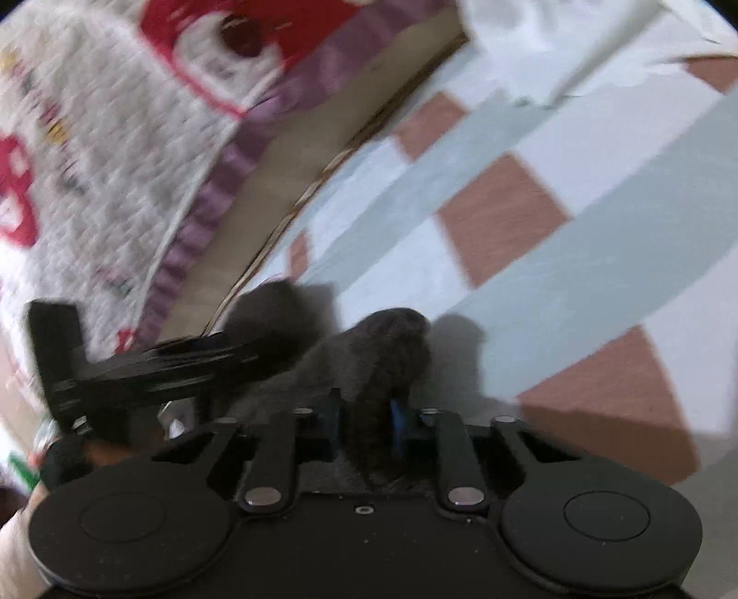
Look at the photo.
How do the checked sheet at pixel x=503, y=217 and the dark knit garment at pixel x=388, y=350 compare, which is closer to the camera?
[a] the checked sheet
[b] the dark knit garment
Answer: b
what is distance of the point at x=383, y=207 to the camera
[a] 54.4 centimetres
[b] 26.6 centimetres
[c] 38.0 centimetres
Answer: b
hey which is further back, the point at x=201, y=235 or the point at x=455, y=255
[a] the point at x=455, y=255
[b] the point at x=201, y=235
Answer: b
